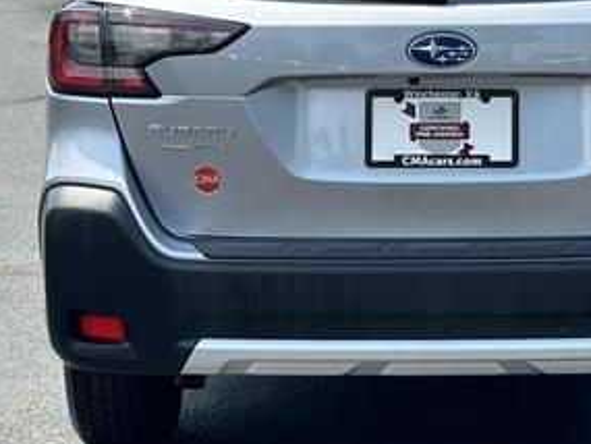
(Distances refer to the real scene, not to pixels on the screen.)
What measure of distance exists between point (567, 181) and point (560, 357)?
15.3 inches

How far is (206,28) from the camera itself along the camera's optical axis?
457 cm

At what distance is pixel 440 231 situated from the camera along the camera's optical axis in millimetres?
4525

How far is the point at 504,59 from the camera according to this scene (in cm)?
445

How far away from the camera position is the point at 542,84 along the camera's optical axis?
4484 millimetres

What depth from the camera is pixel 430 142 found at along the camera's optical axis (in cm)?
451

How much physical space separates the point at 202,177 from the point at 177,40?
312 millimetres

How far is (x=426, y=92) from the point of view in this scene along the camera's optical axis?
177 inches

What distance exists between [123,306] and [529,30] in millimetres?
1109

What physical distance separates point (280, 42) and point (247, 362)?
72 centimetres

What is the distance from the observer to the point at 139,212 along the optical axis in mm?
4662

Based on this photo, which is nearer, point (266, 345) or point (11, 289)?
point (266, 345)

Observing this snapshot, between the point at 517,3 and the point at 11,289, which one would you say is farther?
the point at 11,289

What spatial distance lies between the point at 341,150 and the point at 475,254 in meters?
0.38

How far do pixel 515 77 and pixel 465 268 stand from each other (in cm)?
43

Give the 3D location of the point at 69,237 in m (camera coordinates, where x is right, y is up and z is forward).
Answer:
(-0.51, -0.03, 4.71)

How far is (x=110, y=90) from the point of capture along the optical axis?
4679 mm

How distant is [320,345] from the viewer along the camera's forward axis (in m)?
4.55

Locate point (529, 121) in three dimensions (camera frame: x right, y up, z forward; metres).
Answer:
(0.52, 0.22, 4.51)

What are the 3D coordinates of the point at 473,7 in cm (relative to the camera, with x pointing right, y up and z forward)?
(39, 47, 450)
